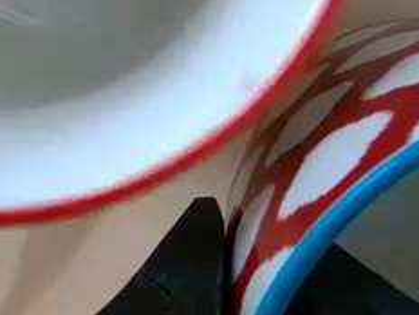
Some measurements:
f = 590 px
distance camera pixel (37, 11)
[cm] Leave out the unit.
15.7

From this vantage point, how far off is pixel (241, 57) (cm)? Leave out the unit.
7.5

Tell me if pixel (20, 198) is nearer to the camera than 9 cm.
yes

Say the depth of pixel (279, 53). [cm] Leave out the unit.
6.6

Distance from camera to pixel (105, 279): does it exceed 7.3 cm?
yes

